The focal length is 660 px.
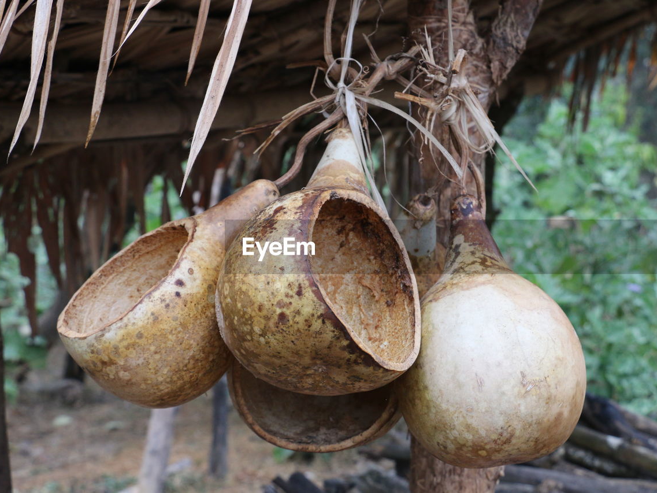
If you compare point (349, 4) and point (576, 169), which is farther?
point (576, 169)

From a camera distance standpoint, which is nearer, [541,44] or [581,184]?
[541,44]

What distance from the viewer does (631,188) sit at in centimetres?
501

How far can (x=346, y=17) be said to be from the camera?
157cm

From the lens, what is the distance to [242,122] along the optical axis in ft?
5.98

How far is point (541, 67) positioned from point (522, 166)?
2911 millimetres

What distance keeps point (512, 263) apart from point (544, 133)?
142 cm

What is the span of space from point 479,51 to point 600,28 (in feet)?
4.09

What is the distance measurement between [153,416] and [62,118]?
75.5 inches

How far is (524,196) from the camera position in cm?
534

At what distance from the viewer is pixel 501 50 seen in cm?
112

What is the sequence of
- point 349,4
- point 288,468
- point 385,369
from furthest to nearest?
point 288,468, point 349,4, point 385,369

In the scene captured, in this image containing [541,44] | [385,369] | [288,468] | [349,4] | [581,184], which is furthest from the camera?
[581,184]

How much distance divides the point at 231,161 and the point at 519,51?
5.76 ft

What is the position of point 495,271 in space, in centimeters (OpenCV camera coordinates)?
(23, 3, 90)

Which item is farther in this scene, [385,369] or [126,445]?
[126,445]

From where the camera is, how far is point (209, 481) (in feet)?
11.5

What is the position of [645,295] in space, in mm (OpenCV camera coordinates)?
(1855, 288, 3871)

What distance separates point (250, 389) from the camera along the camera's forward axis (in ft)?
3.40

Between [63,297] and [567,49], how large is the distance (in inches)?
124

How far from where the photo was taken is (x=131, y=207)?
349cm

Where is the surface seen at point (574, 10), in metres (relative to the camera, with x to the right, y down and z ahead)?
(0.69, -0.67, 1.86)

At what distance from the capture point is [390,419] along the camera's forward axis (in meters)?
0.96
